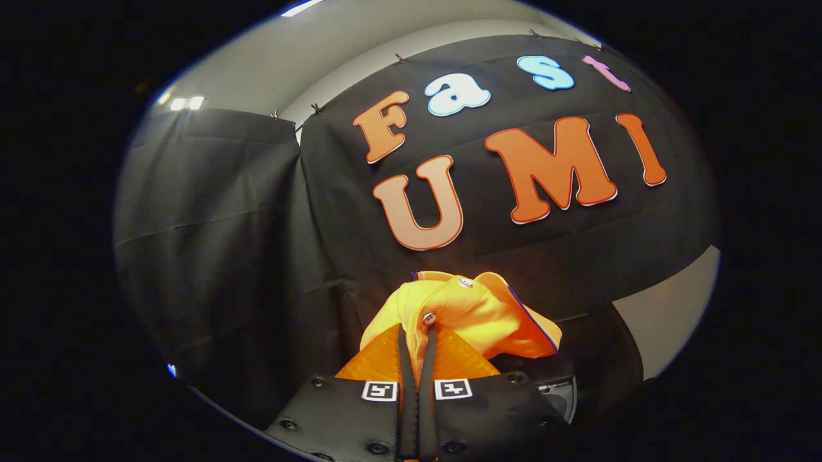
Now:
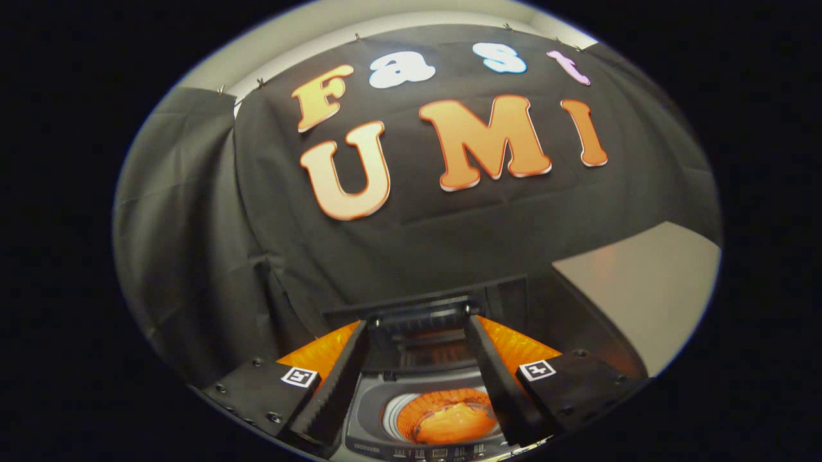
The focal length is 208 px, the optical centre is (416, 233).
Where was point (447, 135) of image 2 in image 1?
[515, 166]
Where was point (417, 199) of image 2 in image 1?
[489, 231]
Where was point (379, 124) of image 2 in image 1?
[447, 158]
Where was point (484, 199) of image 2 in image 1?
[555, 231]
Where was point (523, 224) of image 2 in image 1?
[588, 255]
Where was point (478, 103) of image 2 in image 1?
[540, 129]
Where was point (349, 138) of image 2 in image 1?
[420, 172]
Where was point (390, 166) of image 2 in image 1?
[461, 200]
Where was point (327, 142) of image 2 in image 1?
[399, 176]
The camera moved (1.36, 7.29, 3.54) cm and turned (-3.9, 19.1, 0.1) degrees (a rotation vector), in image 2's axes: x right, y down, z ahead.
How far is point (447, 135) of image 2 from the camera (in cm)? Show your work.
In image 1: (515, 166)
Lens distortion: too large to triangulate
Estimated depth ≈ 55.8 cm
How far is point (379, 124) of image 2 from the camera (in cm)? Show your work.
In image 1: (447, 158)
Lens distortion: too large to triangulate
Estimated depth ≈ 56.9 cm
